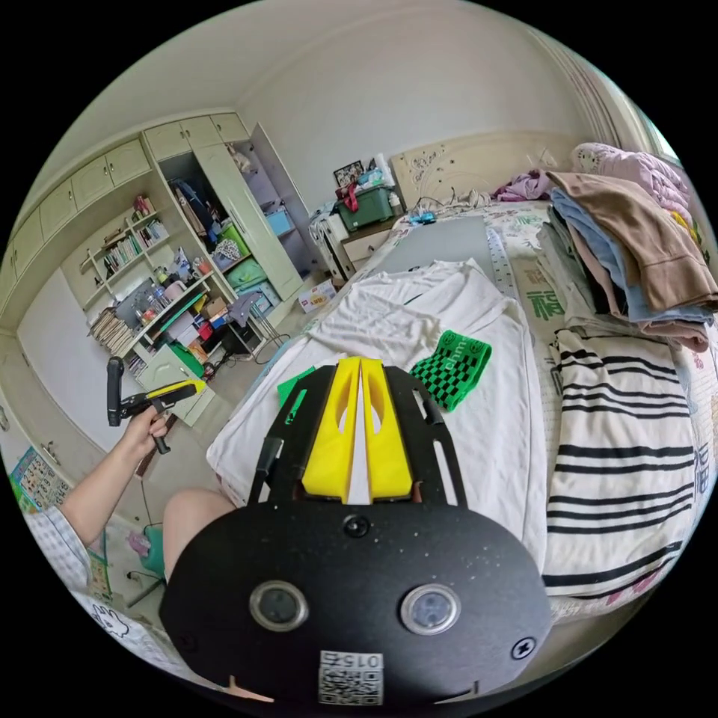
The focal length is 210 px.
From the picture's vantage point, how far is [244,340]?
7.292ft

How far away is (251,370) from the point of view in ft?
7.06

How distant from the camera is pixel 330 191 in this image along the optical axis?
2243 millimetres

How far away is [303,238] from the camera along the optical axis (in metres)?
2.97

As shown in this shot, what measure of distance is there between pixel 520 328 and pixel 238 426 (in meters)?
0.74

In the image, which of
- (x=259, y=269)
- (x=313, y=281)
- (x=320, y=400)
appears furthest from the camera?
(x=313, y=281)

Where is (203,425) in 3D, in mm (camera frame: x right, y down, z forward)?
(-1622, 670, 1780)

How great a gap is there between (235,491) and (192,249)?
271.0cm

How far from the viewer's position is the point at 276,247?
2589 mm

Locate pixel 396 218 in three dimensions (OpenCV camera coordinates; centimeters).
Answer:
(40.8, -153.7, 193.7)

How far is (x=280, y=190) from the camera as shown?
7.829ft

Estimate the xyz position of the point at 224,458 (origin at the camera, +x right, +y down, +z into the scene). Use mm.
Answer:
(-343, 244, 435)

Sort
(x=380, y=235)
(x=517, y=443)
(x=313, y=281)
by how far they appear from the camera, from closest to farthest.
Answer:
(x=517, y=443), (x=380, y=235), (x=313, y=281)

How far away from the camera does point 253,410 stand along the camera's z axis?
0.53 m

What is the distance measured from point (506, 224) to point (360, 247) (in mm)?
1516

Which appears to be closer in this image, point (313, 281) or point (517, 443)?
point (517, 443)

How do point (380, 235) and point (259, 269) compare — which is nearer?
point (380, 235)

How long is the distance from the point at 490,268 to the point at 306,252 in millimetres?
3254

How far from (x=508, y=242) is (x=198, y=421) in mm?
2966

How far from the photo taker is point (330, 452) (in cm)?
6.8

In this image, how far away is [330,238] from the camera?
7.247ft

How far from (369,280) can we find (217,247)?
7.612 feet
